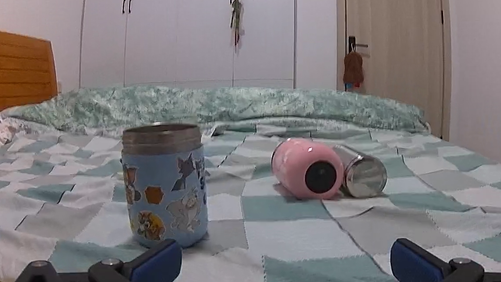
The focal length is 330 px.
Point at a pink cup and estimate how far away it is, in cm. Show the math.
Position in the image: (306, 167)
Edges: (307, 198), (308, 140)
Apparent size = √((308 - 307)² + (198 - 140)²) = 58 px
True size ≈ 8.2 cm
Depth = focal length · true size / apparent size = 330 · 8.2 / 58 = 46.7 cm
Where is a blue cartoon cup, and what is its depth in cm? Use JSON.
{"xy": [162, 155], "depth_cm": 27.0}
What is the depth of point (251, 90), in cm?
122.8
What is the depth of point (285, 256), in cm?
27.8
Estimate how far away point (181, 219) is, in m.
0.28
